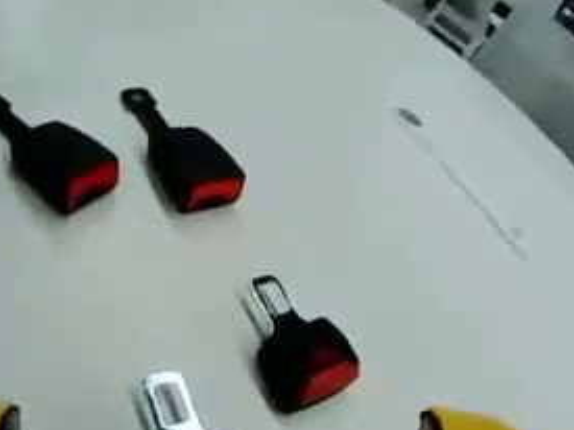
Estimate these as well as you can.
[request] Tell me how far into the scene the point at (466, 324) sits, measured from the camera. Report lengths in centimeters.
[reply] 35.3 cm
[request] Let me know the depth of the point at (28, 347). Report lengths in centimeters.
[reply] 19.1 cm
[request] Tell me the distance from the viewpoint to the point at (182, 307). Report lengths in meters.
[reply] 0.251 m
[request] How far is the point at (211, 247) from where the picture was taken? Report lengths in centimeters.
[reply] 29.1 cm
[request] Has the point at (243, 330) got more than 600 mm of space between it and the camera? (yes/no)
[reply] no
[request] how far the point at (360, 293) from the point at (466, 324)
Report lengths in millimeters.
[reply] 113 mm
